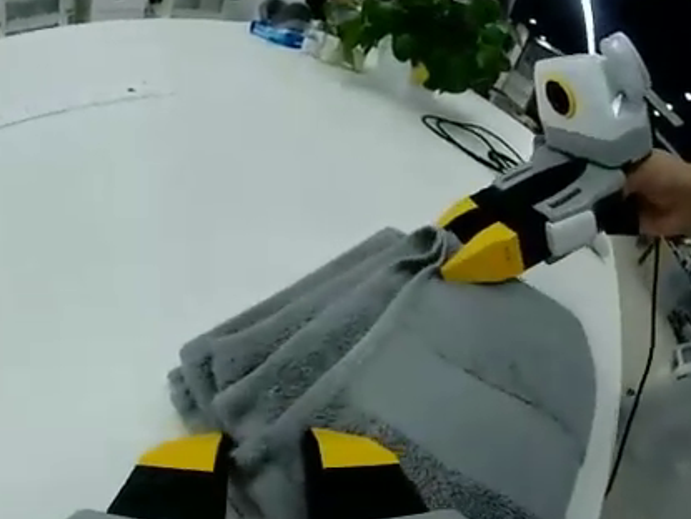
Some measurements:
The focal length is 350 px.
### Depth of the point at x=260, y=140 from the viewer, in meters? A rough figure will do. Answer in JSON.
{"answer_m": 0.31}

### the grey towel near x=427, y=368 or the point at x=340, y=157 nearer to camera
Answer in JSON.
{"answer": "grey towel near x=427, y=368"}

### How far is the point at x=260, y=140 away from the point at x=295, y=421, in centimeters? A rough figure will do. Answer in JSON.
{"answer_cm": 27}

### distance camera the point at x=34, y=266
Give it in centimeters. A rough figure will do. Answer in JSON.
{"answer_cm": 13}

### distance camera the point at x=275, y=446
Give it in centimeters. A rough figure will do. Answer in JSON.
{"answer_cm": 11}

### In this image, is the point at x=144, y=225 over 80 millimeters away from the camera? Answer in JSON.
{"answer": true}

